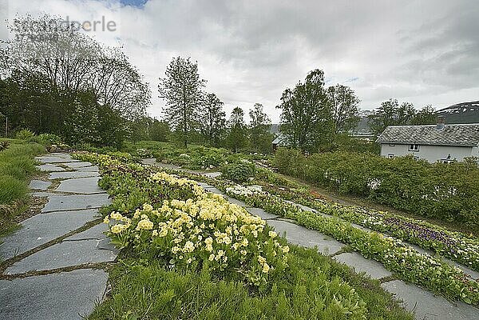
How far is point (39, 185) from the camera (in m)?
3.264
